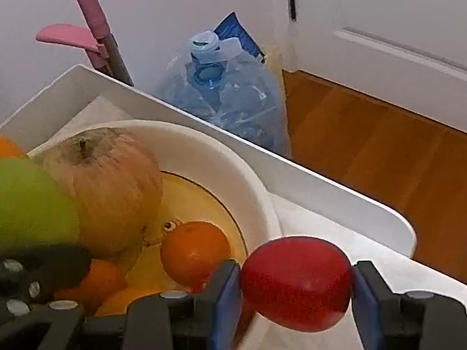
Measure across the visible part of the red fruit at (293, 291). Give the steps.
Actual span ≈ 2.5 cm
Endpoints: (286, 326), (306, 237)
Span in pixels = √((306 − 286)² + (326 − 237)²) = 91 px
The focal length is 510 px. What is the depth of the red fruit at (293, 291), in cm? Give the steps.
Depth = focal length × actual span / span in pixels = 510 × 2.5 / 91 = 14.0 cm
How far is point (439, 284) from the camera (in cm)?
25.7
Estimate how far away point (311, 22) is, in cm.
138.0
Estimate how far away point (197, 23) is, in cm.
116.2
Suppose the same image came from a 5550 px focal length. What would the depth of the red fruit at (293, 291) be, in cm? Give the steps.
Depth = focal length × actual span / span in pixels = 5550 × 2.5 / 91 = 152.5 cm
